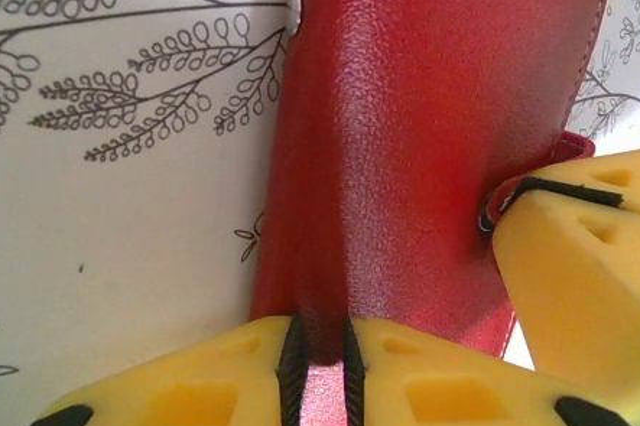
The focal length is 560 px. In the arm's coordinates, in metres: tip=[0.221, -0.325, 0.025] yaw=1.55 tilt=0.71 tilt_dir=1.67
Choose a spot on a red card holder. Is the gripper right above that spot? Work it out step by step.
Red card holder: pixel (441, 46)
Where the gripper would land: (323, 341)
Offset right in the picture ≈ 0.019 m
Offset up in the picture ≈ 0.047 m
Picture right, in the arm's axes = (cos(yaw), sin(yaw)) = (cos(1.55), sin(1.55)) = (0.021, 1.000)
Picture up, in the arm's axes = (-sin(yaw), cos(yaw)) = (-1.000, 0.021)
Move = offset right · picture right + offset up · picture up = 0.019 · (0.021, 1.000) + 0.047 · (-1.000, 0.021) = (-0.047, 0.020) m
Goal = tip + move = (0.221, -0.325) + (-0.047, 0.020) = (0.174, -0.305) m
Length of the move = √((-0.047)² + 0.020²) = 0.051 m
Lined up (within 0.02 m)? 0.051 ≥ 0.02, so no
